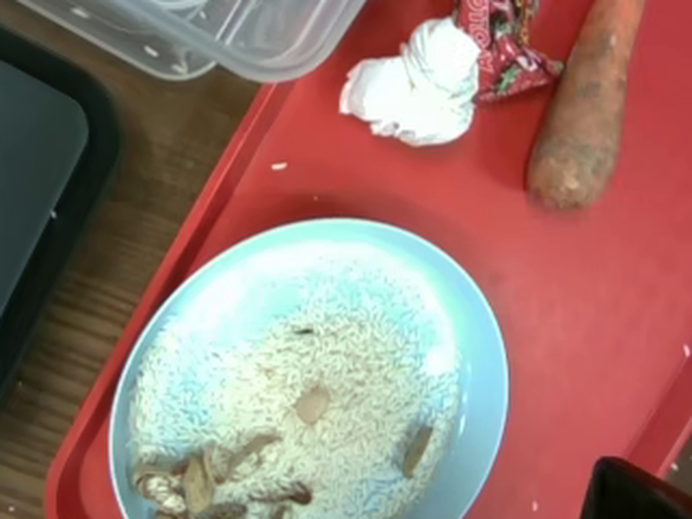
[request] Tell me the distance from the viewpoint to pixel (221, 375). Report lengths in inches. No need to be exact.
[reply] 12 in
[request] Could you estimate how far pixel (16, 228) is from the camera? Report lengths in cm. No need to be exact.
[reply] 26 cm
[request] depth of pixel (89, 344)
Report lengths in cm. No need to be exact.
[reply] 28 cm
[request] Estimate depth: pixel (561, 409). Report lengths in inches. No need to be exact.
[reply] 15 in
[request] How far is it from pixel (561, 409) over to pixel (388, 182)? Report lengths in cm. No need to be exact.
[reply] 16 cm
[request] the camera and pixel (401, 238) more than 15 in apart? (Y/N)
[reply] N
